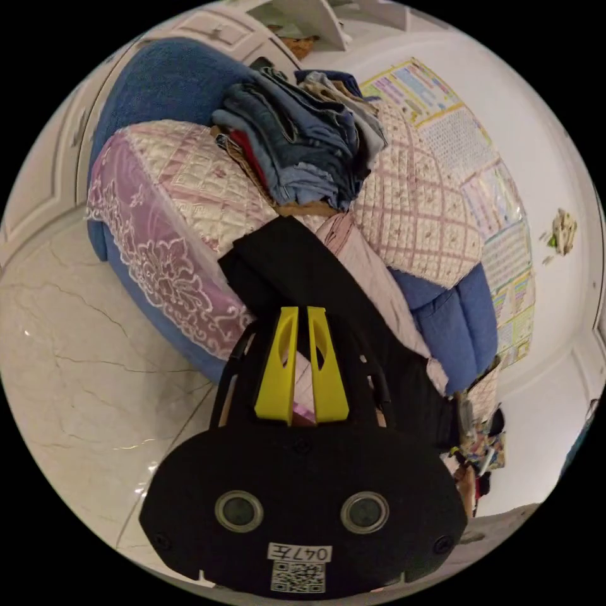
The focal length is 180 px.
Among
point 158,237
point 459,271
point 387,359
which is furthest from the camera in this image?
point 459,271

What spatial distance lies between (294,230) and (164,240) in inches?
22.07

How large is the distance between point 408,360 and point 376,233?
1378 millimetres

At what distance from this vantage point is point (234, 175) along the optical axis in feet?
2.473

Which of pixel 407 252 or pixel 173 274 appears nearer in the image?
pixel 173 274

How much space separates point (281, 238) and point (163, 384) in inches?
69.23

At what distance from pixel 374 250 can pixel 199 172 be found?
1.873m

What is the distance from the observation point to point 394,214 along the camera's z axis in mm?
1659

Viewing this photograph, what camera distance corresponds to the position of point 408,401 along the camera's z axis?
104.9 centimetres

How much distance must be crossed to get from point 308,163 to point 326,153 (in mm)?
135

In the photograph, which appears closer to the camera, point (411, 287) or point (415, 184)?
point (415, 184)

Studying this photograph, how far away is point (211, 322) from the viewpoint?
1.891 feet

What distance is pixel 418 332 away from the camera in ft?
7.386

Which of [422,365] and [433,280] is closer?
[422,365]

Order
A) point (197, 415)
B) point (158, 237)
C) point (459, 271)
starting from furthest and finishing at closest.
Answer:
point (459, 271)
point (197, 415)
point (158, 237)

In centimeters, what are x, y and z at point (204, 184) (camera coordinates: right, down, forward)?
(-45.2, -55.3, 59.3)

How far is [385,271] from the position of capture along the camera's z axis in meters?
1.923

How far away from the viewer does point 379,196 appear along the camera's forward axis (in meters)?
1.610

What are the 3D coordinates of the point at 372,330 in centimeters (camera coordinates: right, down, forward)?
(39.0, 12.1, 100.8)

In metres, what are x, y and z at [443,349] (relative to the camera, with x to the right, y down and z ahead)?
(2.173, 0.628, 2.302)

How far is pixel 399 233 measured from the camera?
68.22 inches

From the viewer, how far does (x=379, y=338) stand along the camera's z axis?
1.036 m

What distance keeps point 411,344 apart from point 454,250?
1342 millimetres
